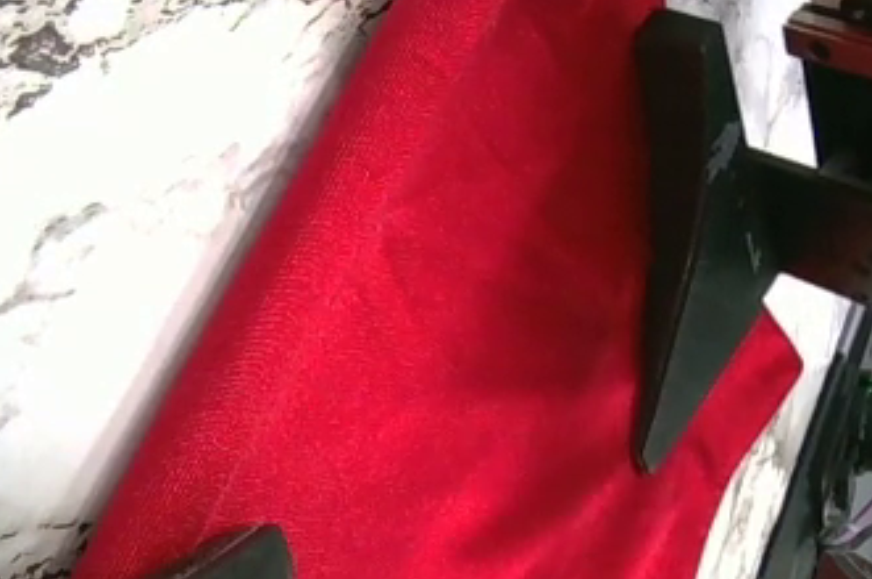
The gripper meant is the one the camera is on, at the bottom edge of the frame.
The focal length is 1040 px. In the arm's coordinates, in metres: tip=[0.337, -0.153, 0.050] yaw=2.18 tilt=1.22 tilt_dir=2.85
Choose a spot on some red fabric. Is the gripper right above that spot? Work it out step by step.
Red fabric: at (407, 385)
Going straight down, the gripper lands at: (313, 537)
Offset right in the picture ≈ 0.027 m
Offset up in the picture ≈ 0.020 m
Picture right, in the arm's axes = (cos(yaw), sin(yaw)) = (cos(2.18), sin(2.18)) = (-0.572, 0.820)
Picture up, in the arm's axes = (-sin(yaw), cos(yaw)) = (-0.820, -0.572)
Move = offset right * picture right + offset up * picture up = 0.027 * (-0.572, 0.820) + 0.020 * (-0.820, -0.572) = (-0.032, 0.011) m
New position = tip + move = (0.337, -0.153) + (-0.032, 0.011) = (0.305, -0.142) m
Distance to move = sqrt((-0.032)^2 + 0.011^2) = 0.034 m
Lined up (within 0.02 m)? 0.034 >= 0.02, so no
